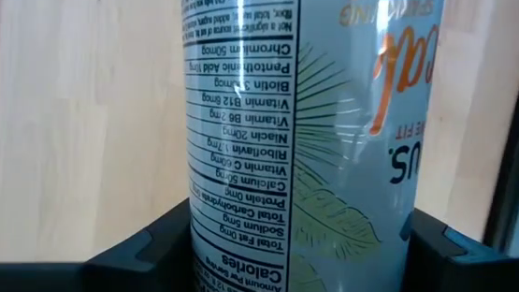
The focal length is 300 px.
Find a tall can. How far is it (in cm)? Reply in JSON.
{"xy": [309, 49], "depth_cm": 5.5}
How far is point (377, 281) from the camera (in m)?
0.064
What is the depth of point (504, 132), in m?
0.291
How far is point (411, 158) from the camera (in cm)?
6.2
